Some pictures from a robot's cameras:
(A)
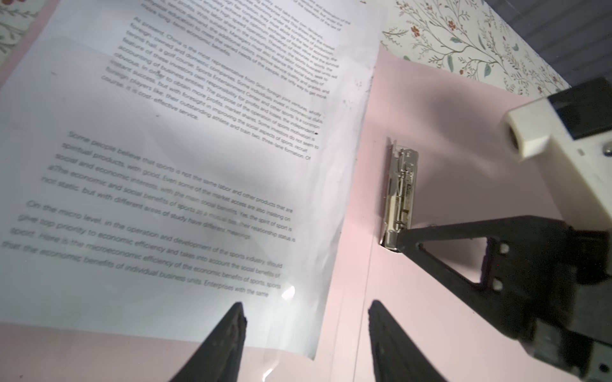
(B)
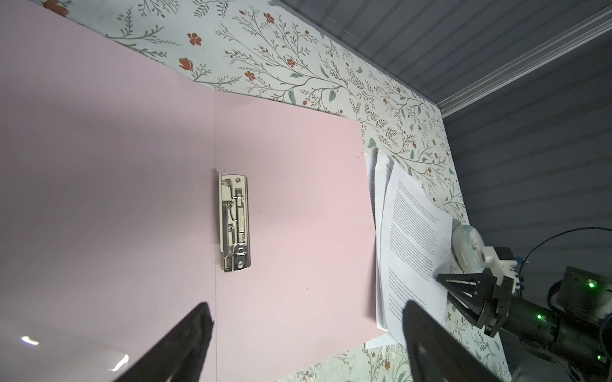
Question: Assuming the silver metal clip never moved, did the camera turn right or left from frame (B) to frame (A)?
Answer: left

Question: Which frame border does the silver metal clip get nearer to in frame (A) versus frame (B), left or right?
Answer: right

